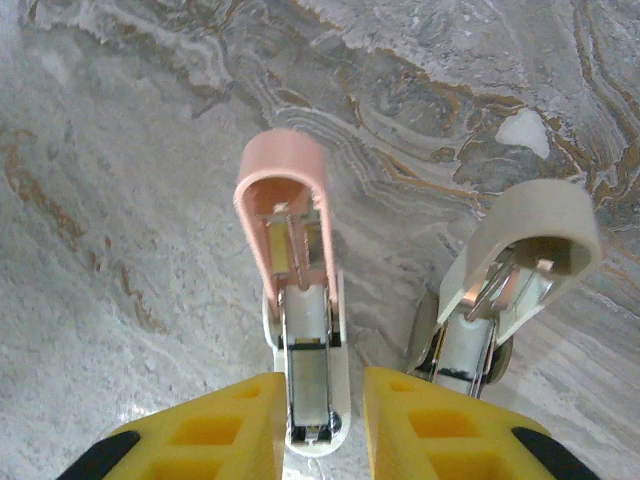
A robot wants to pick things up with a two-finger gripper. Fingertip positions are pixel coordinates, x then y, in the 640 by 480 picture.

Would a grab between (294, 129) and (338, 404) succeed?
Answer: Yes

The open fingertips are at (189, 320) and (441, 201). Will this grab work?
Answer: No

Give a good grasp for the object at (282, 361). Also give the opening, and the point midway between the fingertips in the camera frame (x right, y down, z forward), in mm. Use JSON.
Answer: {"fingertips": [[233, 320], [378, 313]], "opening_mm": 49, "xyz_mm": [-5, 26, 131]}

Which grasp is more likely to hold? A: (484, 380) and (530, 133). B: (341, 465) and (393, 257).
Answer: A

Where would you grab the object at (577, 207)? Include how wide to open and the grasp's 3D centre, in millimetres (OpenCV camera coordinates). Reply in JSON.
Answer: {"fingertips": [[388, 249], [620, 303]], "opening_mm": 64, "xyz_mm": [50, 10, 108]}

